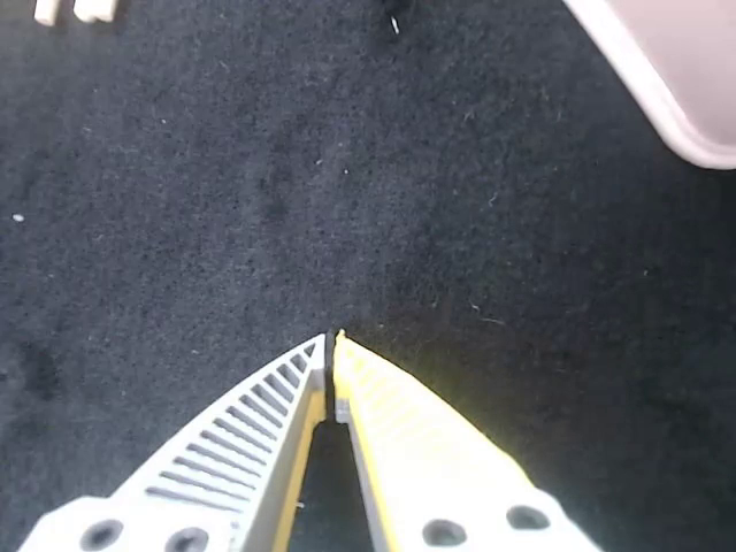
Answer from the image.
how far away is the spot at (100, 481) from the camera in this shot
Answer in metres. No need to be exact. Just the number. 0.13
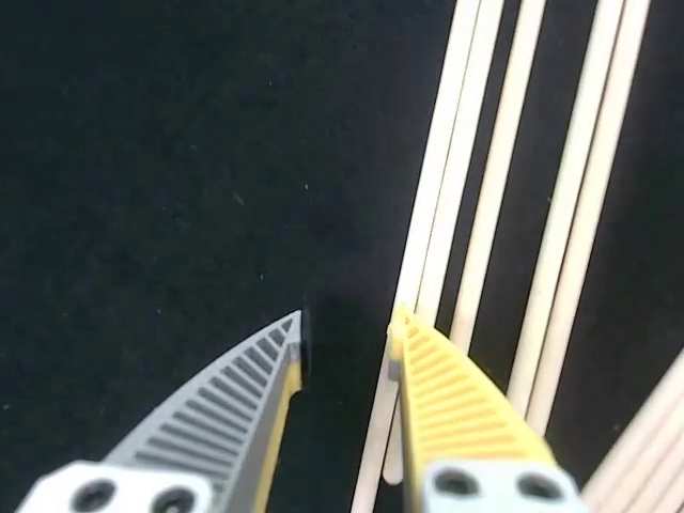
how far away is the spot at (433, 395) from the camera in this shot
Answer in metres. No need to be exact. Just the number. 0.10
